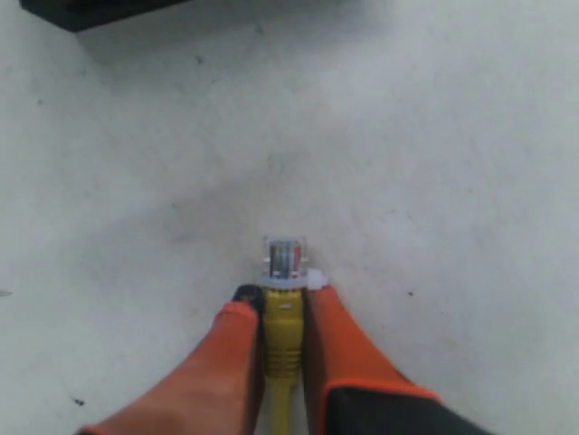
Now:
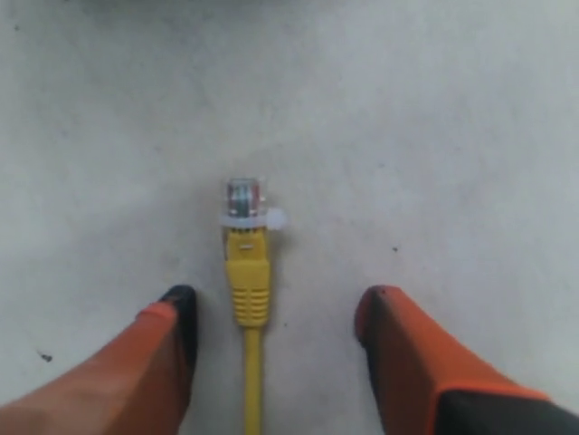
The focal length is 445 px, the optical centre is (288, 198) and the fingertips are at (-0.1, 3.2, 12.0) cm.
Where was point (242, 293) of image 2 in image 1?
[278, 352]
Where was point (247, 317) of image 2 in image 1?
[280, 376]
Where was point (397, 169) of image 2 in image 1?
[411, 215]
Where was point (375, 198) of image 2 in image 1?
[389, 243]
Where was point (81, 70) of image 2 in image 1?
[99, 135]
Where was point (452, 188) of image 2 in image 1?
[466, 231]
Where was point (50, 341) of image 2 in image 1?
[81, 386]
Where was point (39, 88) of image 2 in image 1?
[61, 154]
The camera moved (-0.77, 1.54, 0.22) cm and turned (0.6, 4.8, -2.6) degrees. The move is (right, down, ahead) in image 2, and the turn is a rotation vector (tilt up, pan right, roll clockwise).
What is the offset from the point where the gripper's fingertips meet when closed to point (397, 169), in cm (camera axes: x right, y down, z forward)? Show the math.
Match in image 1: (411, 215)
Lens distortion: small
Corrected for the turn = (411, 215) rotated by (-0.6, -4.8, 2.6) degrees = (371, 224)
Parallax in y = 224 - 169 = 55 px
Pixels from centre = 224 - 198 = 26 px
Depth = (focal length · move down - pixels from centre · move ahead) / parallax = (445 · 1.54 - 26 · 0.22) / 55 = (685.3 - 5.72) / 55 = 679.58 / 55 = 12.4 cm
Right of the camera = (x - centre x) · depth / focal length = (397 - 288) · 12.4 / 445 = 3.0 cm
Down from the camera = (y - centre y) · depth / focal length = (169 - 198) · 12.4 / 445 = -0.8 cm
From the fingertips = (right, down, depth) - fingertips = (3.0, -0.8, 12.4) - (-0.1, 3.2, 12.0) = (3.1, -4.0, 0.4) cm
If I closed now, would that point be between the fingertips? no
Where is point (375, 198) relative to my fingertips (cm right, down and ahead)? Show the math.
Match in image 1: (389, 243)
Lens distortion: small
Corrected for the turn = (389, 243) rotated by (-0.6, -4.8, 2.6) degrees = (348, 251)
Parallax in y = 251 - 198 = 53 px
Pixels from centre = 251 - 198 = 53 px
Depth = (focal length · move down - pixels from centre · move ahead) / parallax = (445 · 1.54 - 53 · 0.22) / 53 = (685.3 - 11.66) / 53 = 673.64 / 53 = 12.7 cm
Right of the camera = (x - centre x) · depth / focal length = (375 - 288) · 12.7 / 445 = 2.5 cm
Down from the camera = (y - centre y) · depth / focal length = (198 - 198) · 12.7 / 445 = 0.0 cm
From the fingertips = (right, down, depth) - fingertips = (2.5, 0.0, 12.7) - (-0.1, 3.2, 12.0) = (2.6, -3.2, 0.7) cm
If I closed now, would that point be between the fingertips? no
